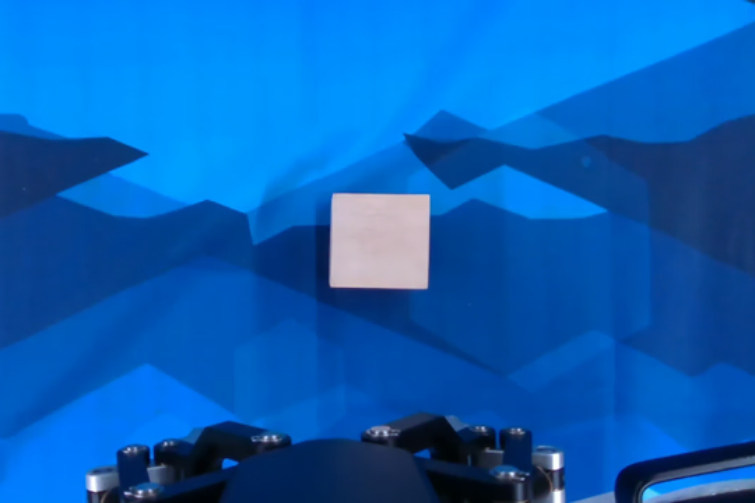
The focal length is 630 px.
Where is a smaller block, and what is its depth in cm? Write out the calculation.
Position in the image: (378, 221)
Edge pixels: (330, 241), (428, 241)
Size in pixels = 428 - 330 = 98 px
Physical size ≈ 6.1 cm
Depth = focal length × physical size / size in pixels = 630 × 6.1 / 98 = 39.2 cm
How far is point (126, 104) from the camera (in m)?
0.440
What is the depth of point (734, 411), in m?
0.452
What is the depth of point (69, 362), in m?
0.444
